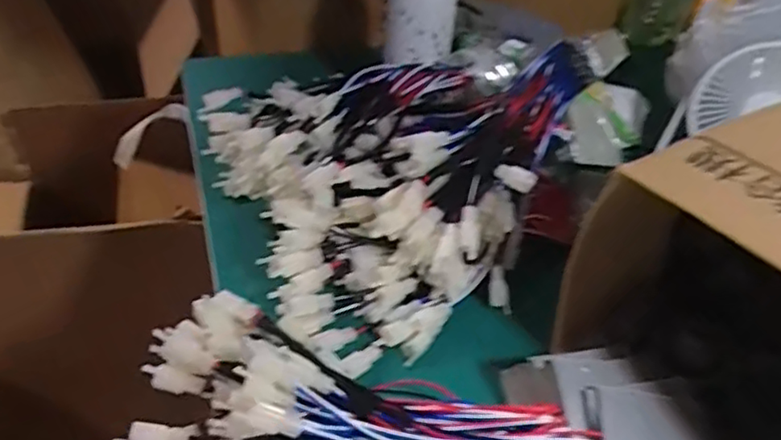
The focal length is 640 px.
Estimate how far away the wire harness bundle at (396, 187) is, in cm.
50.5
